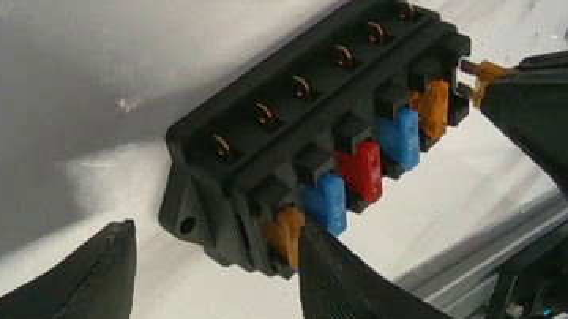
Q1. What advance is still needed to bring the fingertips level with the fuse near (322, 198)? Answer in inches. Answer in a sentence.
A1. Projected onto the approach axis, the distance from the fingertips to the fuse near (322, 198) comes to 0.4 in.

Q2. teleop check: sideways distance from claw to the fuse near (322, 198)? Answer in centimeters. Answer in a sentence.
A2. The lateral shift required before the jaws line up with the fuse near (322, 198) is 3.4 cm right.

